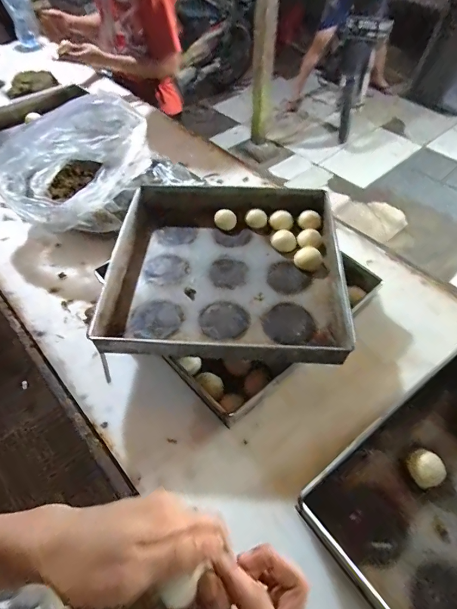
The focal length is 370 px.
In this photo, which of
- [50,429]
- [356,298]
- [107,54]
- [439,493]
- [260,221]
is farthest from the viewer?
[50,429]

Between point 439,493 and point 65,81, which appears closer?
point 439,493

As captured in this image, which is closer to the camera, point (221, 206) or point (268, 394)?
point (268, 394)

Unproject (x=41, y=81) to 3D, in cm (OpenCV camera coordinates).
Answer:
(-64.6, -76.8, 126.7)

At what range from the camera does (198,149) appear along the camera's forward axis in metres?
1.342

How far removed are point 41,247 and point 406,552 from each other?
0.897m

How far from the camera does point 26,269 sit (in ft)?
2.753

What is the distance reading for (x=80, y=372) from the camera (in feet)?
2.239

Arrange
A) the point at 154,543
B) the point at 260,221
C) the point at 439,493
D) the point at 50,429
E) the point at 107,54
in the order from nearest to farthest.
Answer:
the point at 154,543
the point at 439,493
the point at 260,221
the point at 107,54
the point at 50,429

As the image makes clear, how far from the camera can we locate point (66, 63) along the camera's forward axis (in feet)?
4.210

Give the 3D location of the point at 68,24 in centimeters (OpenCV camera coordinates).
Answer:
(-56.0, -98.4, 129.0)

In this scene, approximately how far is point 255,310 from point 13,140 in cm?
67.0

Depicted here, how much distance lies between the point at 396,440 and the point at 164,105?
4.654ft

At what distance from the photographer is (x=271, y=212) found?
0.828 metres

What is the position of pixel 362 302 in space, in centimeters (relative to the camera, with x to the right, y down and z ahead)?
(25.2, -0.5, 69.0)

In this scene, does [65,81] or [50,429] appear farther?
[50,429]

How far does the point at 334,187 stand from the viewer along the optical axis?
104.33 inches

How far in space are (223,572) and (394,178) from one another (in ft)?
8.759

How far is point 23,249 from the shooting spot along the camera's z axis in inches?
33.68

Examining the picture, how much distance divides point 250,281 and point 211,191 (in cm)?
24.1

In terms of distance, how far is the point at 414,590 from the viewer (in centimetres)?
46.7

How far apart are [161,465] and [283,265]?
0.421 meters

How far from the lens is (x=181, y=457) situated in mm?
584
